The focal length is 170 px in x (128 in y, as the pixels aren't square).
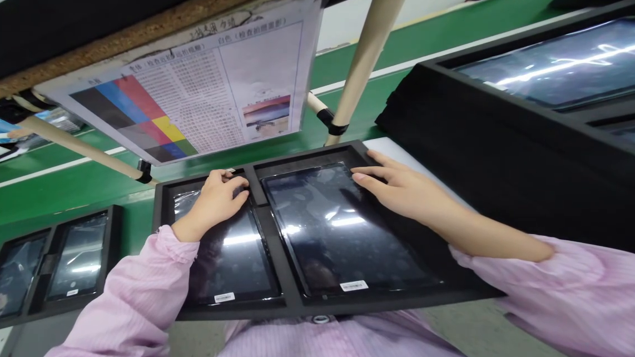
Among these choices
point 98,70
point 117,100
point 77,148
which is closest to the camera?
point 98,70

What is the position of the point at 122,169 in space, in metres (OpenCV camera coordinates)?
(-0.397, -0.024, 0.241)

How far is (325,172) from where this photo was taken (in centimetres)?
36.8

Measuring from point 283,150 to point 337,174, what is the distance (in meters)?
0.305

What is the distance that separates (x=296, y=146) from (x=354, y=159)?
0.872 feet

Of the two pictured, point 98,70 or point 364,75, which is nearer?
point 98,70

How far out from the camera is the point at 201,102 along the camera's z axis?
189 mm

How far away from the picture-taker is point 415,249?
325 mm

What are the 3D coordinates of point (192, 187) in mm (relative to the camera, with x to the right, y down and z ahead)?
(-268, 31, 332)

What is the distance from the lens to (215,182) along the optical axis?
0.264m

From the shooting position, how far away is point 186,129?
0.708 ft

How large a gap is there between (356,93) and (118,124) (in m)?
0.362

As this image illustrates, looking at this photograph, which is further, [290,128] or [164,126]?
[290,128]

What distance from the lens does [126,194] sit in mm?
378

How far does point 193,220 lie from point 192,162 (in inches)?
17.97

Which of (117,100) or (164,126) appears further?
(164,126)

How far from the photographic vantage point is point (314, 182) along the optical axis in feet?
1.165

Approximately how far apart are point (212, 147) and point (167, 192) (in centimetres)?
18.7

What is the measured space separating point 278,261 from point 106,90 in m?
0.372

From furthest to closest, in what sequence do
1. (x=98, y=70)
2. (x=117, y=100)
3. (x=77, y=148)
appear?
(x=77, y=148) → (x=117, y=100) → (x=98, y=70)

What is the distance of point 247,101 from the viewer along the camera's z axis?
23.0cm

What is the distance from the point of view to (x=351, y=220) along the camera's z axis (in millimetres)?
329

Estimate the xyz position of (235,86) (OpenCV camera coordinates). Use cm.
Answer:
(-9.4, -15.8, 19.8)
